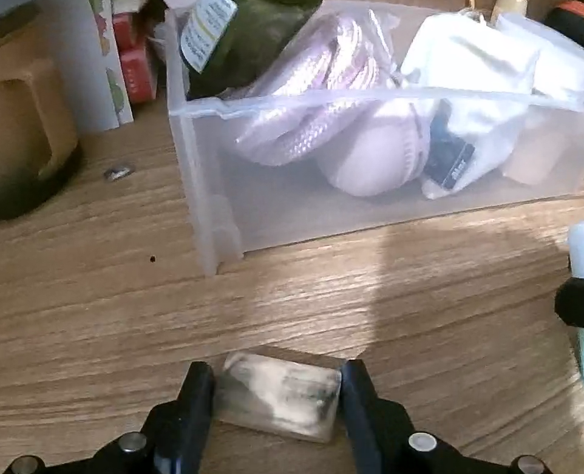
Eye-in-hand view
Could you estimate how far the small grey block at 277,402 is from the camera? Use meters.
0.109 m.
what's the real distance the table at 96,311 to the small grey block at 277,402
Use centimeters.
8.8 cm.
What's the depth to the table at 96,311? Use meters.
0.141 m.
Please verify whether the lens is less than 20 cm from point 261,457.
Yep.
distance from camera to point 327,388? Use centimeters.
11.0 cm.
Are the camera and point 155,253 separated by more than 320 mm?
Nope.
